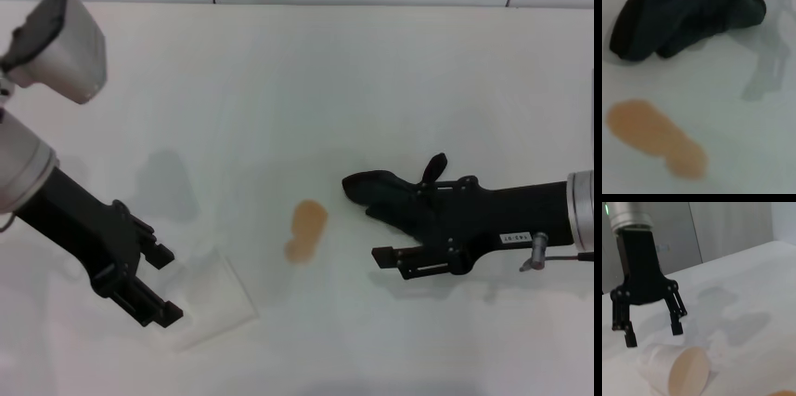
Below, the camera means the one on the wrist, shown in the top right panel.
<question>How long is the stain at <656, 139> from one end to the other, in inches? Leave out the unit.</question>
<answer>3.0</answer>
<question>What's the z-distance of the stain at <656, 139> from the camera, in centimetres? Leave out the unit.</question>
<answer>28.4</answer>
